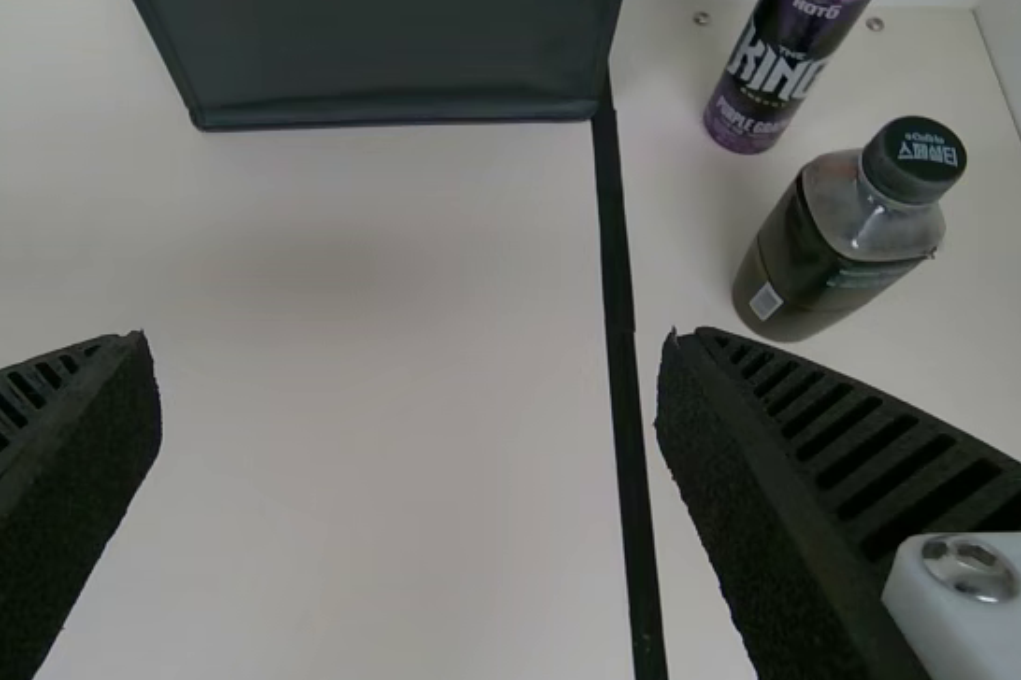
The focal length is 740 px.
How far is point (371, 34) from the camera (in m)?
0.445
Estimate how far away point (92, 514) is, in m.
0.092
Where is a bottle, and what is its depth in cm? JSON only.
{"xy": [857, 221], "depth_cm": 35.4}
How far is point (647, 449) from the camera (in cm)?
43.6
